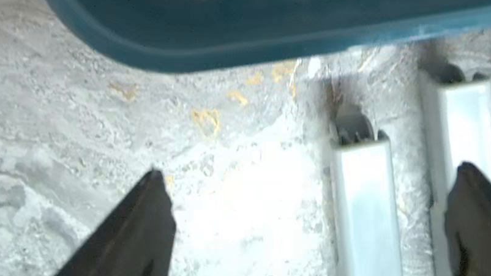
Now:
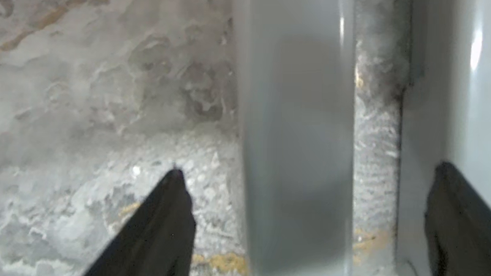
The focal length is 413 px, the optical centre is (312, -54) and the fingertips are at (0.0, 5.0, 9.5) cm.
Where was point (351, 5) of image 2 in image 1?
[391, 156]
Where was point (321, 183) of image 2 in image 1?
[381, 271]
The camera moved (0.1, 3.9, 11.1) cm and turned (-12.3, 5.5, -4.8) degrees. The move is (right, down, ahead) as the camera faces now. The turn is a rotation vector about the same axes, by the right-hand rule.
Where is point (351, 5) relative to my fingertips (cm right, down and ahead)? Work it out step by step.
Same point in image 1: (391, 156)
Lens distortion: small, but non-square pixels can throw off triangulation
Depth: about 9.1 cm
Right of the camera = (x - centre x) * depth / focal length = (351 - 312) * 9.1 / 413 = 0.9 cm
Down from the camera = (y - centre y) * depth / focal length = (5 - (-54)) * 9.1 / 413 = 1.3 cm
From the fingertips = (right, down, depth) - fingertips = (0.9, 1.3, 9.1) - (0.0, 5.0, 9.5) = (0.9, -3.7, -0.4) cm
Between the fingers? no
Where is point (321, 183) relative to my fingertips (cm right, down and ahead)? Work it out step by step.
Same point in image 1: (381, 271)
Lens distortion: small, but non-square pixels can throw off triangulation
Depth: about 9.7 cm
Right of the camera: about 0.2 cm
Down from the camera: about 5.2 cm
From the fingertips = (right, down, depth) - fingertips = (0.2, 5.2, 9.7) - (0.0, 5.0, 9.5) = (0.2, 0.2, 0.2) cm
Between the fingers? yes
